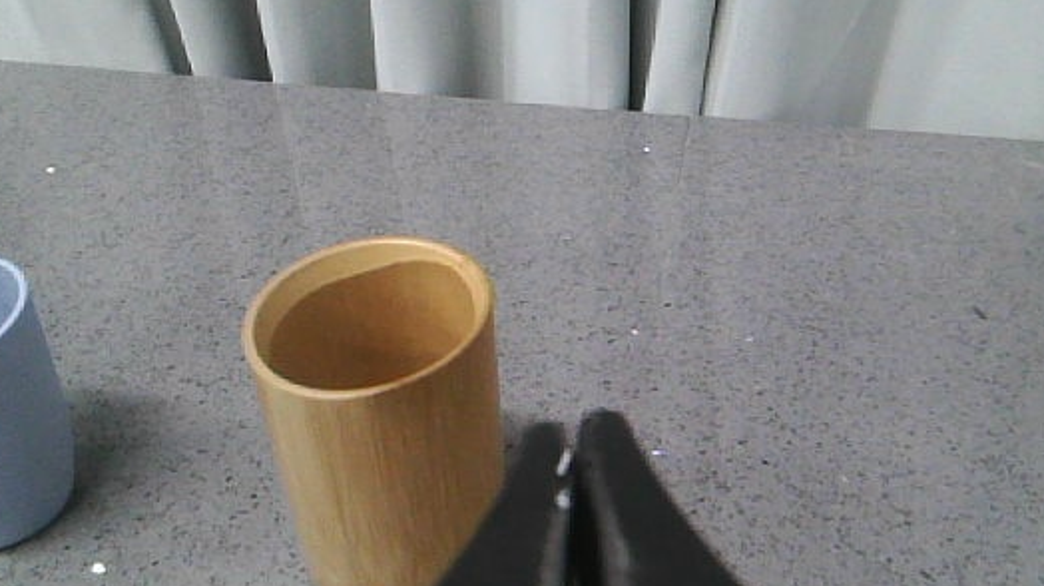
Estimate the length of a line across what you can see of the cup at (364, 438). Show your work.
Real span ≈ 7.3 cm
Edge pixels: (277, 464), (497, 400)
Apparent span = √((497 - 277)² + (464 - 400)²) = 229 px
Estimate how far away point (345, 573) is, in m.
0.341
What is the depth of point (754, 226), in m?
0.581
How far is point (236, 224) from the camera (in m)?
0.586
